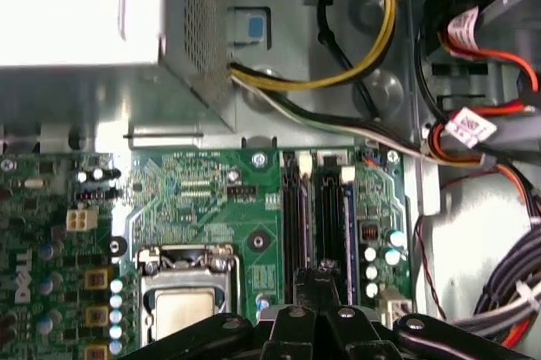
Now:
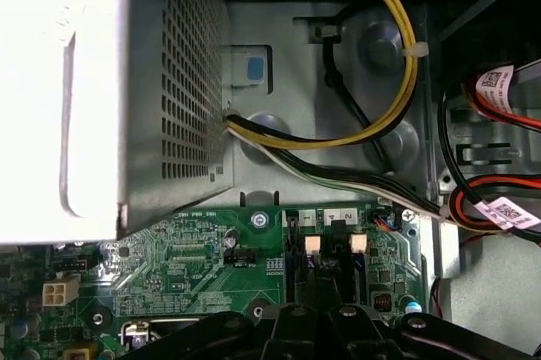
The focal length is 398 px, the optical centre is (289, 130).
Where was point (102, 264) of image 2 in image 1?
[118, 198]
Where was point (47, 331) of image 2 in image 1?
[69, 257]
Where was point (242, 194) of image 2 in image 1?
[243, 139]
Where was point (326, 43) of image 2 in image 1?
[320, 5]
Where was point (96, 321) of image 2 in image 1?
[112, 249]
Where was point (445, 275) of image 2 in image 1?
[427, 212]
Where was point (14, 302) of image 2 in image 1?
[40, 231]
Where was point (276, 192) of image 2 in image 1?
[274, 137]
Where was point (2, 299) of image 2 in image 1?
[29, 228]
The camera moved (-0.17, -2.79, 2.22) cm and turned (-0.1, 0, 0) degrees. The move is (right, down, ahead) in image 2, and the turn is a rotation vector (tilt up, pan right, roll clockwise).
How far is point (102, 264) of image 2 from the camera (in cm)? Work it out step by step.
Match in image 1: (118, 198)
Lens distortion: small
With the camera's turn undone = (118, 198) rotated by (0.1, 0, 0) degrees = (118, 197)
Shift in y = 197 − 264 = -67 px
Pixels from centre = 197 − 130 = 67 px
Depth = (focal length × move down − pixels from centre × move ahead) / shift = (398 × (-2.79) − 67 × 2.22) / (-67) = (-1110.42 − 148.74) / (-67) = -1259.16 / (-67) = 18.8 cm
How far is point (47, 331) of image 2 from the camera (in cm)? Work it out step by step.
Match in image 1: (69, 257)
Lens distortion: small
With the camera's turn undone = (69, 257) rotated by (0.1, 0, 0) degrees = (69, 256)
Shift in y = 256 − 331 = -75 px
Pixels from centre = 256 − 130 = 126 px
Depth = (focal length × move down − pixels from centre × move ahead) / shift = (398 × (-2.79) − 126 × 2.22) / (-75) = (-1110.42 − 279.72) / (-75) = -1390.14 / (-75) = 18.5 cm
